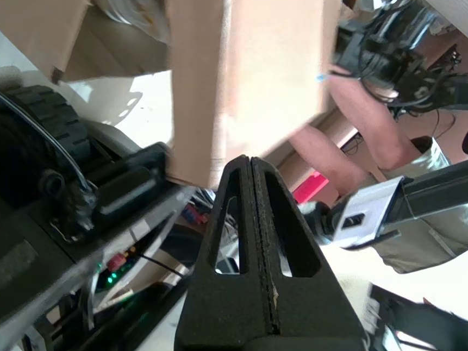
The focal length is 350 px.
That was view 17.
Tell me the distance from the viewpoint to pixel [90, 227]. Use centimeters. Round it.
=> 35
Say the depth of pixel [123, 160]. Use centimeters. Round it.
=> 44
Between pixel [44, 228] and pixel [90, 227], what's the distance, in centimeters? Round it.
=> 4
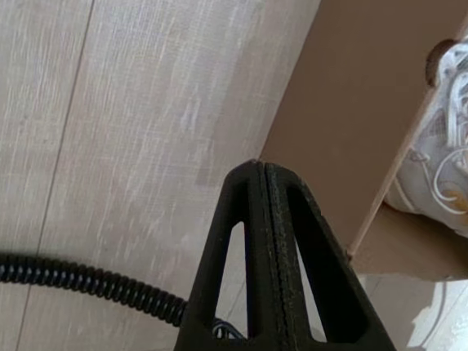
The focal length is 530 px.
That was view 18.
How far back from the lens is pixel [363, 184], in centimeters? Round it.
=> 33
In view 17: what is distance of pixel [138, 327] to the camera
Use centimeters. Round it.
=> 46
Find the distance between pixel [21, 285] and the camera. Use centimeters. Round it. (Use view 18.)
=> 37
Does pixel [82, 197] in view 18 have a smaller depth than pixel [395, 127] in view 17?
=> Yes.
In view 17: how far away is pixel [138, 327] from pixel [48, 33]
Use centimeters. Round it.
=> 36
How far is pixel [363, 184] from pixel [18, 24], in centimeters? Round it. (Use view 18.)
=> 22
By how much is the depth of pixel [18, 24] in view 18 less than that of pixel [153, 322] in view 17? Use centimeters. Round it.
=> 16
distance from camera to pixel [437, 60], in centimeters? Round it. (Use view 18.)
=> 30
